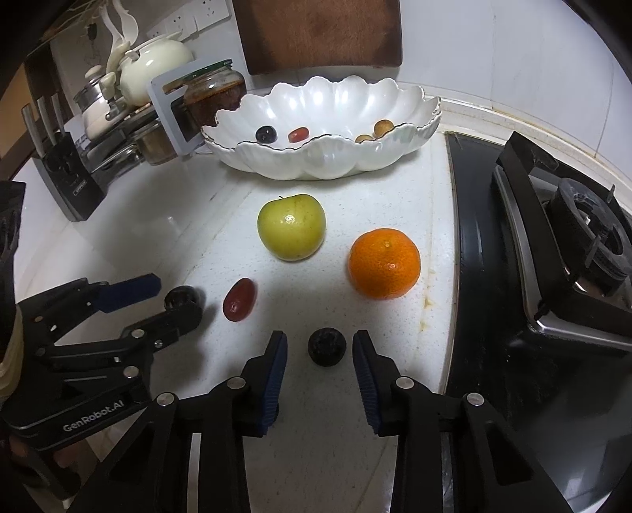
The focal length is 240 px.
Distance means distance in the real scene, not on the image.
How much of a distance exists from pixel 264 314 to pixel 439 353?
11.6 cm

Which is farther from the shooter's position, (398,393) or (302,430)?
(302,430)

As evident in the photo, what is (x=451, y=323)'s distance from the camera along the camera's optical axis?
0.447 feet

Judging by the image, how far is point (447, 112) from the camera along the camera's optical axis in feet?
0.955

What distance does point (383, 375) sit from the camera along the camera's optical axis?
8.1 cm

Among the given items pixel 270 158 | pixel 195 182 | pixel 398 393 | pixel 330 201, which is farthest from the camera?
pixel 195 182

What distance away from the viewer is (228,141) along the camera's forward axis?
25.9 centimetres

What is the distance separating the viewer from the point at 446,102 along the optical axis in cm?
27.8

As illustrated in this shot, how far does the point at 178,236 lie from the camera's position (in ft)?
0.742

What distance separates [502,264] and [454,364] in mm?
91

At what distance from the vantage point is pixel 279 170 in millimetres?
195

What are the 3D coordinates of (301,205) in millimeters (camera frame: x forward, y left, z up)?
(154, 12, 42)

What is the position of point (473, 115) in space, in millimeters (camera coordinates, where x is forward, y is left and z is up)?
(274, -247, 250)

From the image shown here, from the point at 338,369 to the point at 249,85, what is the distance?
514 millimetres

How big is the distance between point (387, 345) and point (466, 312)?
56mm

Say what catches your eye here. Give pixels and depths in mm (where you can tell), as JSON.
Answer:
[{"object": "orange", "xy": [384, 263], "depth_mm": 133}, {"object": "scalloped white bowl", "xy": [324, 157], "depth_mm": 171}, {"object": "green apple", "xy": [291, 227], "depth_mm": 151}, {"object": "small matte black fruit", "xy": [327, 346], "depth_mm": 129}, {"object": "gas stove", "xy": [553, 252]}, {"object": "cream teapot", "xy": [154, 66]}]

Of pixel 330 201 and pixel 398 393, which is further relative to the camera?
pixel 330 201

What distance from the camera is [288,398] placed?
0.126 metres
